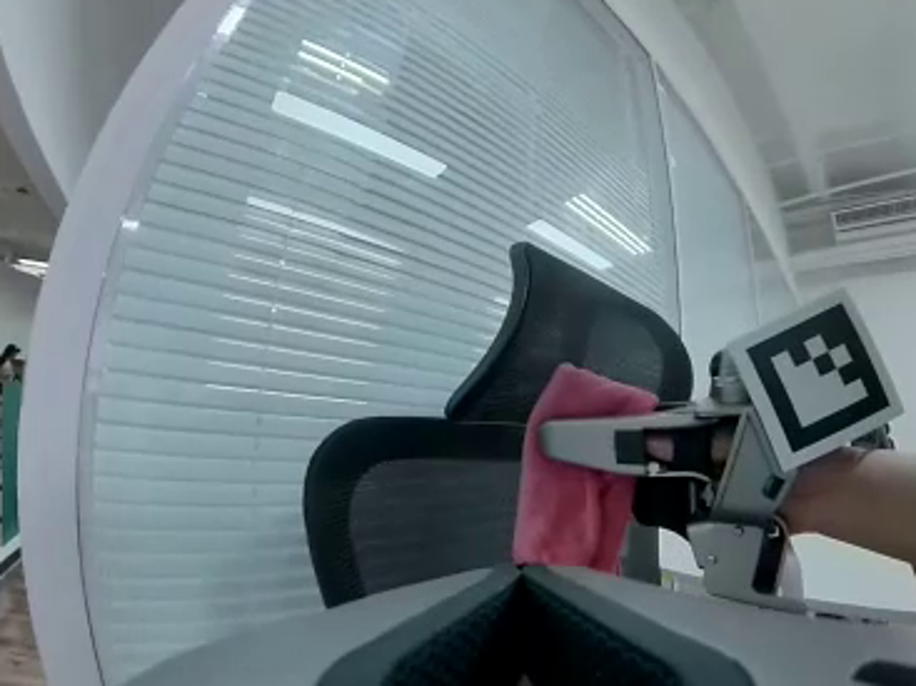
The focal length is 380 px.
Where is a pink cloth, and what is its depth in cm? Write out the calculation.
Position in the image: (570, 477)
Endpoints: (523, 460), (635, 484)
Span in pixels = √((635 - 523)² + (484 - 460)²) = 115 px
Actual span ≈ 7.3 cm
Depth = focal length · actual span / span in pixels = 380 · 7.3 / 115 = 24.1 cm
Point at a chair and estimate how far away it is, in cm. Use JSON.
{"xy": [423, 502], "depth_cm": 32.5}
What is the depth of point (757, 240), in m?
2.030
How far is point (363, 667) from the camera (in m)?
0.056
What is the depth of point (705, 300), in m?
1.149
